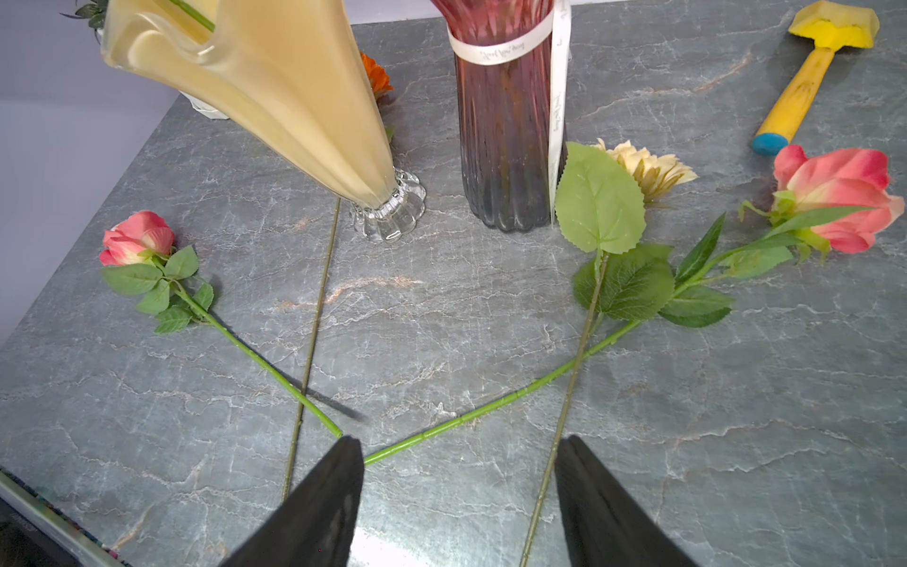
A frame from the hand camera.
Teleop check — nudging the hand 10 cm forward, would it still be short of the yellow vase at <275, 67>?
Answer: Yes.
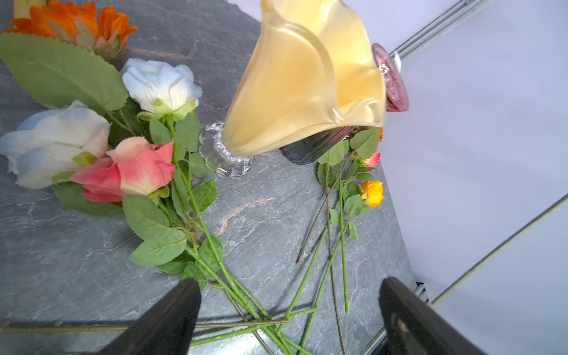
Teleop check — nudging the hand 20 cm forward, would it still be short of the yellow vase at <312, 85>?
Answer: No.
